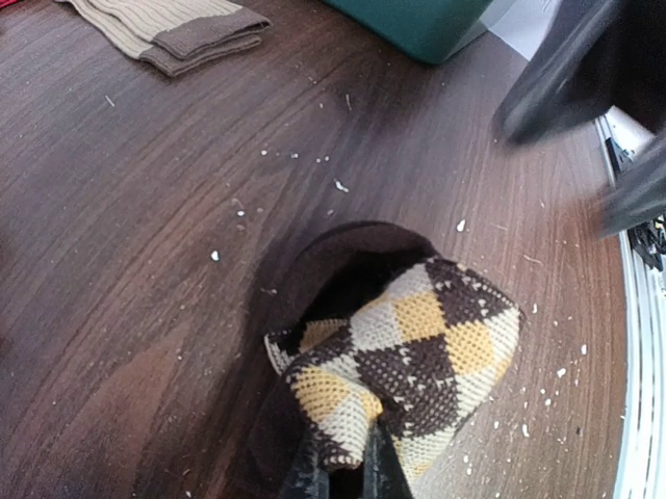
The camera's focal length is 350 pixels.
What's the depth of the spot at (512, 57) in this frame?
about 34.5 centimeters
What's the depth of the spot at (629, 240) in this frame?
about 27.0 centimeters
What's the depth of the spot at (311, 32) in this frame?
about 20.8 centimeters
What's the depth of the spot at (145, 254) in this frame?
about 11.5 centimeters
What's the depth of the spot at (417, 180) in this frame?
about 18.0 centimeters
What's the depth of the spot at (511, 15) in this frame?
about 37.2 centimeters
